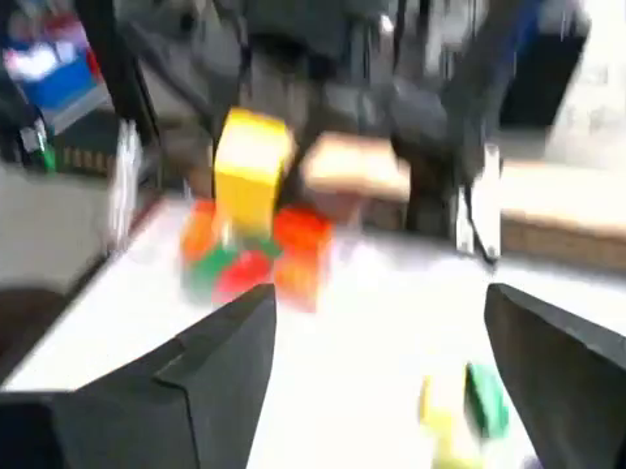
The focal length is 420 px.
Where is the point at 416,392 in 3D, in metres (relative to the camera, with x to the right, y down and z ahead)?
(0.095, 0.145, 0.380)

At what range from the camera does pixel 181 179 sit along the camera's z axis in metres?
0.579

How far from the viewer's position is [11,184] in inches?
71.03

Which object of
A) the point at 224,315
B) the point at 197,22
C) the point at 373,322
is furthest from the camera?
the point at 373,322

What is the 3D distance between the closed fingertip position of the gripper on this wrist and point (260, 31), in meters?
0.181

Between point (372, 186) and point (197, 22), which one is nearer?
point (197, 22)

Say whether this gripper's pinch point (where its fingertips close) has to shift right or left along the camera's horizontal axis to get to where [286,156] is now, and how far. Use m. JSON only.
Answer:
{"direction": "left", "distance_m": 0.032}

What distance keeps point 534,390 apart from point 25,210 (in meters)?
1.966

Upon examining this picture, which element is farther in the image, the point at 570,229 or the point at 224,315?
the point at 570,229

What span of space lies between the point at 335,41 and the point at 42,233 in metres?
1.683

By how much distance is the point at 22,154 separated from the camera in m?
0.618

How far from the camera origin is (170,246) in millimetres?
531

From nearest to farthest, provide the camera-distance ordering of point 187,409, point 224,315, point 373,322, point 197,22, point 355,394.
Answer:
point 187,409
point 224,315
point 197,22
point 355,394
point 373,322

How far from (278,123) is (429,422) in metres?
0.283

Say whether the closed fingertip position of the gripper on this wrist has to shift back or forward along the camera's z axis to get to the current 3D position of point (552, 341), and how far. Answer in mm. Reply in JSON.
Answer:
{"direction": "back", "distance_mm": 34}

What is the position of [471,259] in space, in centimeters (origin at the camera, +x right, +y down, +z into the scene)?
(18.8, 3.0, 48.8)

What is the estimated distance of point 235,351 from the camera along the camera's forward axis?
79 millimetres

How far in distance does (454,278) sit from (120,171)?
1.376 feet

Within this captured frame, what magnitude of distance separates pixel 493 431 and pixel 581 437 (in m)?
0.309

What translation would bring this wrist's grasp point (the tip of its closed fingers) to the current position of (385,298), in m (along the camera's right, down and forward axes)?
(0.063, 0.052, 0.349)

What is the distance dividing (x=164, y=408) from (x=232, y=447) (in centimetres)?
3.1

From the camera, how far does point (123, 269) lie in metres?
0.508

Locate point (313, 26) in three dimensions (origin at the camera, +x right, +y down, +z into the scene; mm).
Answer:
(1, -108, 219)

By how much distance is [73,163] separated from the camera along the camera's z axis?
61.8cm

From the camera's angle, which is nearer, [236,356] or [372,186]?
[236,356]

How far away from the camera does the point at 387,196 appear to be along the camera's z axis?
0.559 metres

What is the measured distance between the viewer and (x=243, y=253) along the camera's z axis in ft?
1.576
